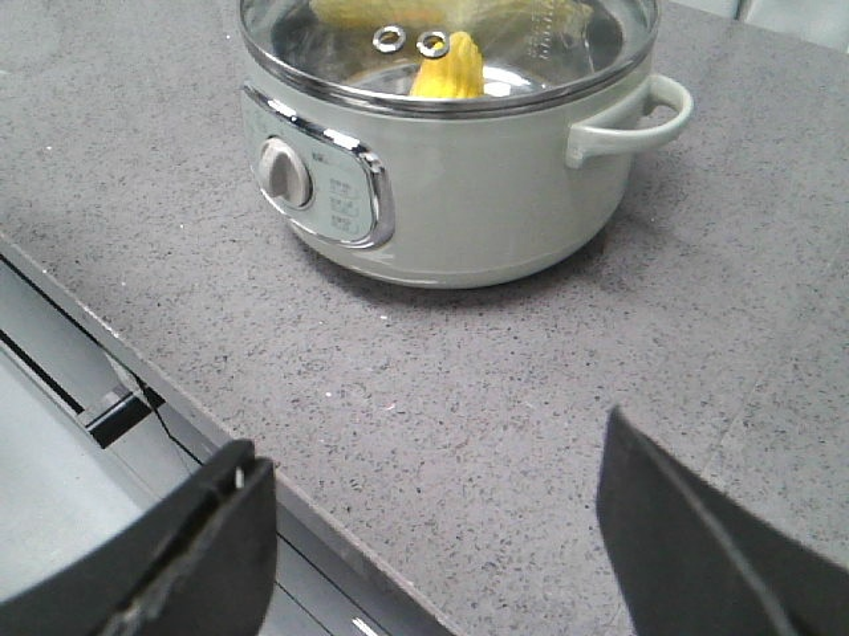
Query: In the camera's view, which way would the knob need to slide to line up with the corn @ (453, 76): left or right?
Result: Right.
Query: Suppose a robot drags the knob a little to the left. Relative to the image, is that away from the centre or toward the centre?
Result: Away from the centre.
